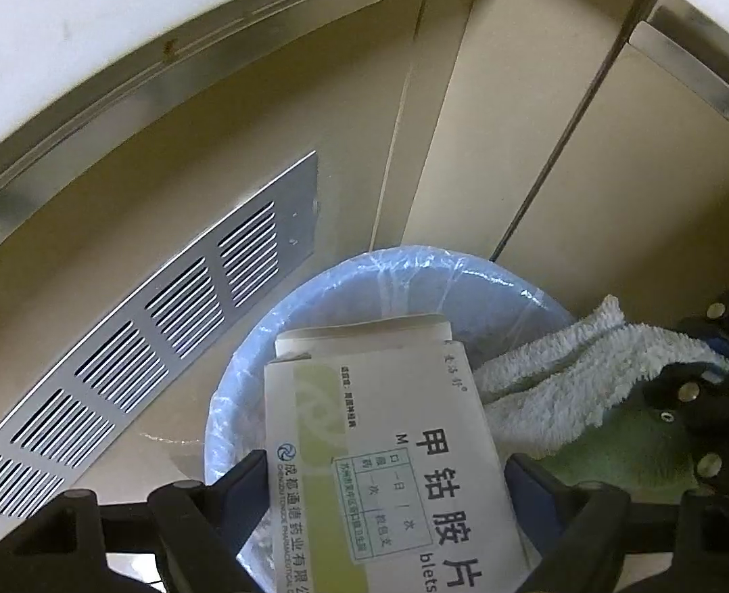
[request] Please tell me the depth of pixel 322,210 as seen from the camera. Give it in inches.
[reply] 9.8
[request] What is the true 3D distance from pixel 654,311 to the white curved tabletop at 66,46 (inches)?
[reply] 11.6
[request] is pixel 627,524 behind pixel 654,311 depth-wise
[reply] No
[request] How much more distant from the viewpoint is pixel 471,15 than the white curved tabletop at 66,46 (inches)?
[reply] 6.0
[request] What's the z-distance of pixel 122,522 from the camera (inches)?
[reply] 3.4
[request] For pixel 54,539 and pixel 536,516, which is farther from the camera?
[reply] pixel 536,516
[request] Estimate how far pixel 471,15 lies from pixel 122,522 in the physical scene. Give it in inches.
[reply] 9.8
